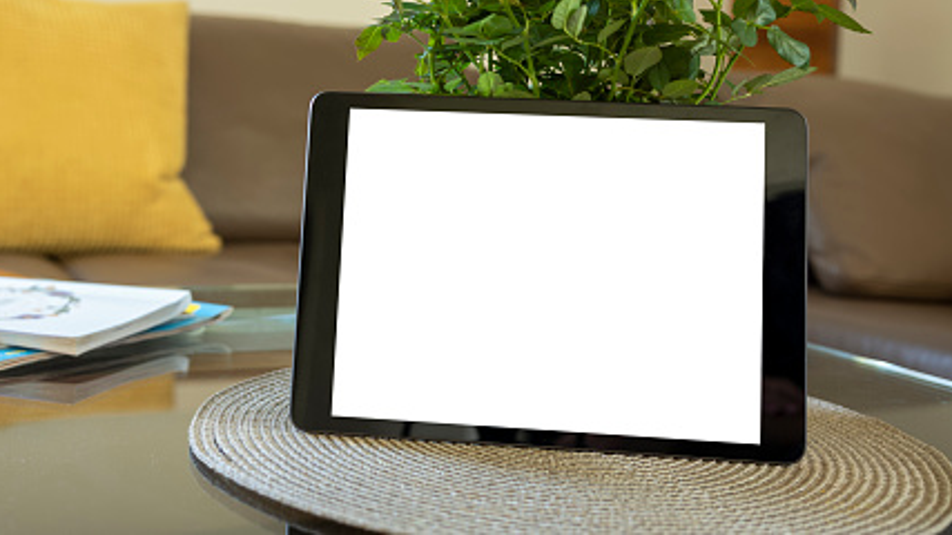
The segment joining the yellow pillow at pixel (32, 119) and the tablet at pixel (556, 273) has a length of 1.3m.
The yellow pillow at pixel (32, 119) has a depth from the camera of 2.1m.
